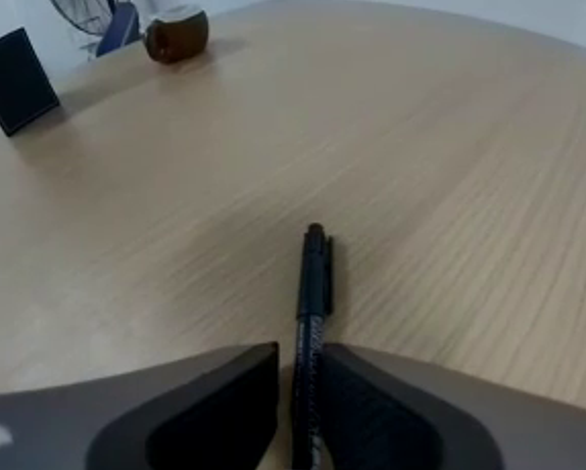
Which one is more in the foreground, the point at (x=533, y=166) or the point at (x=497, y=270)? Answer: point at (x=497, y=270)
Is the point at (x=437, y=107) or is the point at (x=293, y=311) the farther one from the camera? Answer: point at (x=437, y=107)
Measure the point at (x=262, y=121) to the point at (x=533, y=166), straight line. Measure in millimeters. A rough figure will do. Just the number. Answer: 211
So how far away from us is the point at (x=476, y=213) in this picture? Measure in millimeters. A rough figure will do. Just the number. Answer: 157
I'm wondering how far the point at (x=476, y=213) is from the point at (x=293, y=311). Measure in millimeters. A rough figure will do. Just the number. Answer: 114
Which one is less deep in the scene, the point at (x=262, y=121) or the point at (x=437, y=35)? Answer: point at (x=262, y=121)
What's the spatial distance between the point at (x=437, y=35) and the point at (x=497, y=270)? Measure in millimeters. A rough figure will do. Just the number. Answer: 391
